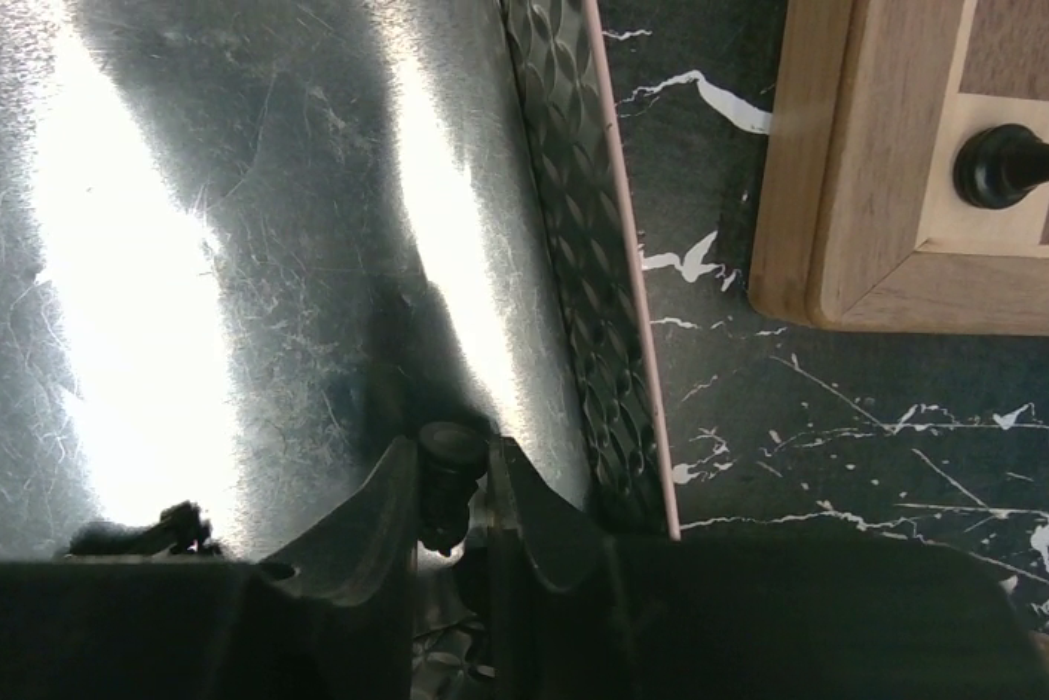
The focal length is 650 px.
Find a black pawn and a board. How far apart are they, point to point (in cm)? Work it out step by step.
Black pawn: pixel (1008, 162), depth: about 13.2 cm
Board: pixel (907, 73), depth: about 13.3 cm
Difference in the image plane: about 2.8 cm
Depth difference = 13.3 - 13.2 = 0.1 cm
Total distance = sqrt(difference in the image plane^2 + depth difference^2) = sqrt(2.8^2 + 0.1^2) = 2.8 cm
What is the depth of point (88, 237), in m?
0.132
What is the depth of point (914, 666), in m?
0.030
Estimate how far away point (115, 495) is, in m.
0.144
